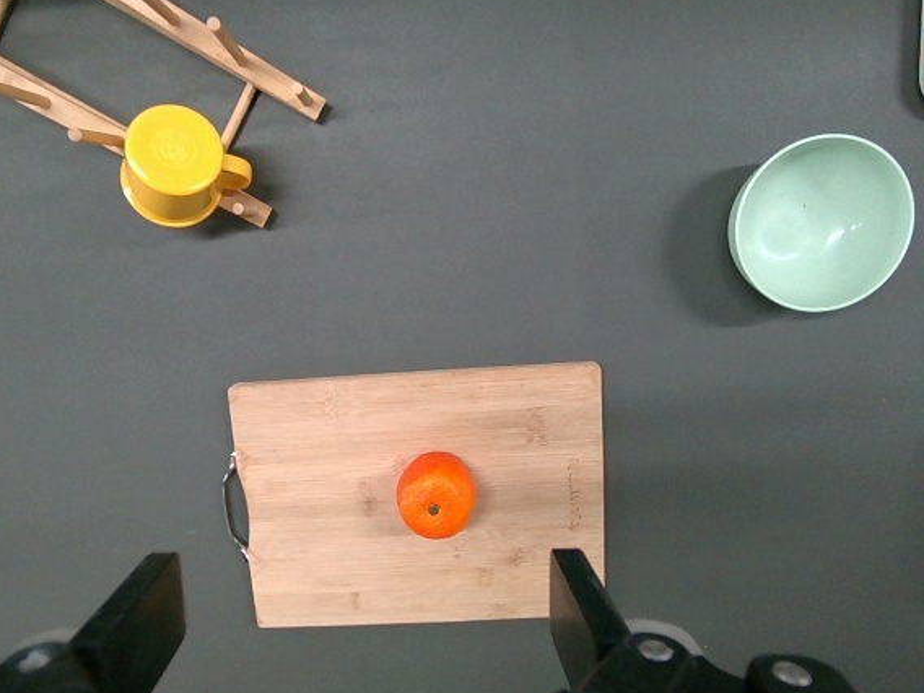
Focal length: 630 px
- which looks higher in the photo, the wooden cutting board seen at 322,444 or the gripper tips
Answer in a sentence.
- The wooden cutting board seen at 322,444 is higher in the photo.
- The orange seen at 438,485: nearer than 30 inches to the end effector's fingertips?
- Yes.
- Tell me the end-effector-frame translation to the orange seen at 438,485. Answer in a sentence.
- Using the gripper's own axes, the move from the fingertips to the orange seen at 438,485 is 1.4 inches right, 3.0 inches down and 13.7 inches forward.
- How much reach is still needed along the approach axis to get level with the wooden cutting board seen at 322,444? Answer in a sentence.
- In the gripper's forward direction, the gap from the tips to the wooden cutting board seen at 322,444 measures 16.0 inches.
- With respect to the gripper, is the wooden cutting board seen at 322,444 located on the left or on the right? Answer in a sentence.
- Relative to the gripper, the wooden cutting board seen at 322,444 is on the left.
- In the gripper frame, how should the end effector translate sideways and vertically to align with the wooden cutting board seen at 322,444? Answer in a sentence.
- To line the gripper up with the wooden cutting board seen at 322,444 in its own frame, it should move 2.7 inches left and 2.2 inches down.
